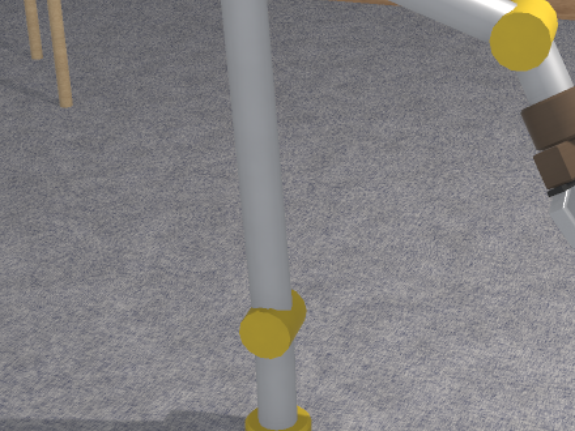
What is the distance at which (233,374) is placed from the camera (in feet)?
5.262

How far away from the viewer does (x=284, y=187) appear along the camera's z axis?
2.166 metres

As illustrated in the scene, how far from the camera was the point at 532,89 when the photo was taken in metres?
1.219

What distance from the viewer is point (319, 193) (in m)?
2.134

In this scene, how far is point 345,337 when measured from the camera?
5.511 ft

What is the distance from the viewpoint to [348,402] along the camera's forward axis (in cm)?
153.2

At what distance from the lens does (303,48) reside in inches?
115.25

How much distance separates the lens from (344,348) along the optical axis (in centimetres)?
165.4
